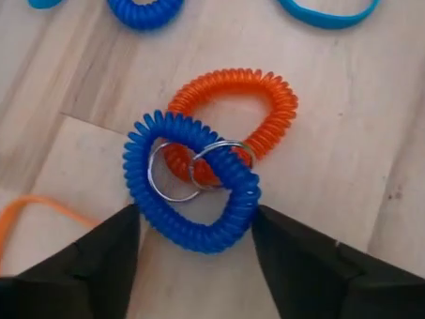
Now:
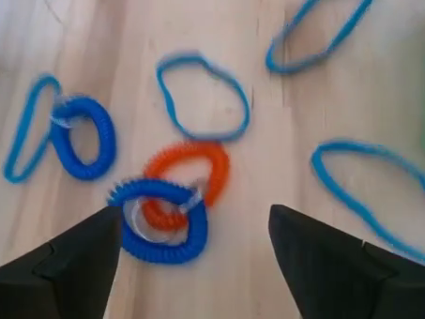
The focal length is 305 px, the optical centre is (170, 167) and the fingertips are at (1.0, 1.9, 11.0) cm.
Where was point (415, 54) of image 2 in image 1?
out of view
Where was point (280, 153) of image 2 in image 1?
[404, 62]
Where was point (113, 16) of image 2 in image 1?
out of view
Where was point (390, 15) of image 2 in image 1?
out of view
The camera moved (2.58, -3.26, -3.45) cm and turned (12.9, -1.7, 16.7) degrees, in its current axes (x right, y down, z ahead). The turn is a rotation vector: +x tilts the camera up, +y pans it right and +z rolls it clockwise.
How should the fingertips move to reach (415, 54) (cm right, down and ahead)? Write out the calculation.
Same point in image 1: out of view, so can't triangulate
Estimated depth ≈ 15.6 cm
Right of the camera ≈ 12.7 cm
Down from the camera ≈ -5.9 cm
Offset = (right, down, depth) − fingertips = (12.7, -5.9, 15.6) − (1.0, 1.9, 11.0) = (11.7, -7.8, 4.6) cm
Between the fingers? no
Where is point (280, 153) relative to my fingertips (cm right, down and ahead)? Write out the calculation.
Same point in image 1: (404, 62)
Lens distortion: small
With the camera's turn undone = (404, 62) rotated by (-12.9, 1.7, -16.7) degrees = (372, 73)
Parallax in x = 372 − 280 = 92 px
Pixels from centre = 372 − 170 = 202 px
Depth = (focal length × move right − pixels from centre × move ahead) ÷ parallax = (305 × 2.58 − 202 × (-3.45)) ÷ 92 = (786.9 − (-696.9)) ÷ 92 = 1483.8 ÷ 92 = 16.1 cm
Right of the camera = (x − centre x) × depth ÷ focal length = (280 − 170) × 16.1 ÷ 305 = 5.8 cm
Down from the camera = (y − centre y) × depth ÷ focal length = (153 − 167) × 16.1 ÷ 305 = -0.7 cm
Offset = (right, down, depth) − fingertips = (5.8, -0.7, 16.1) − (1.0, 1.9, 11.0) = (4.8, -2.6, 5.1) cm
Between the fingers? no
